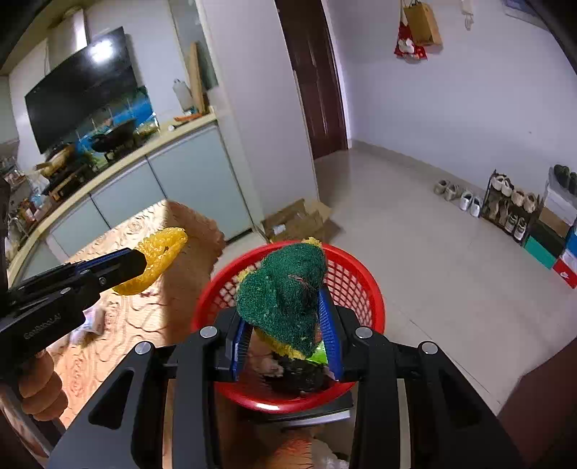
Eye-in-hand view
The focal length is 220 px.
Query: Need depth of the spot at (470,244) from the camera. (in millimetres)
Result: 939 mm.
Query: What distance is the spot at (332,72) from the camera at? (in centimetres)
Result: 164.9 cm.
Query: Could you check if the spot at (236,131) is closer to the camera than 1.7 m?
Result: Yep.
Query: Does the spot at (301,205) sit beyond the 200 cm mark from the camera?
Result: Nope.
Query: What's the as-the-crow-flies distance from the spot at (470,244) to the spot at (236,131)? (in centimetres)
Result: 133.3 cm.
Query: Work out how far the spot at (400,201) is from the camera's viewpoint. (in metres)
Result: 1.350 m.
